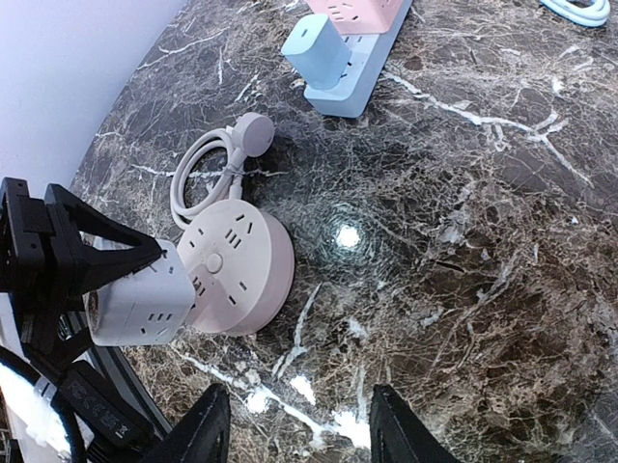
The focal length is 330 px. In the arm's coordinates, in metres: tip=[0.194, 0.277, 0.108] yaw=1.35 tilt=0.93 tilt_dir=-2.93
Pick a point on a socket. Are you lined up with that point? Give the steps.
Socket: at (352, 16)
Spot straight below the gripper: (387, 376)
Gap right in the image ~ 0.018 m (measured in the arm's xy plane; from this camera angle, the point appears left of the landing spot)
Gap up in the image ~ 0.249 m
Image right, in the arm's axes = (cos(yaw), sin(yaw)) = (cos(1.35), sin(1.35)) = (0.219, 0.976)
Image up, in the arm's axes = (-sin(yaw), cos(yaw)) = (-0.976, 0.219)
Move = gap right * image right + gap up * image up = 0.018 * (0.219, 0.976) + 0.249 * (-0.976, 0.219) = (-0.239, 0.072) m
Goal = tip + move = (0.194, 0.277) + (-0.239, 0.072) = (-0.045, 0.349) m
Length of the move = sqrt((-0.239)**2 + 0.072**2) = 0.250 m
Lined up (within 0.02 m)? 0.250 >= 0.02, so no
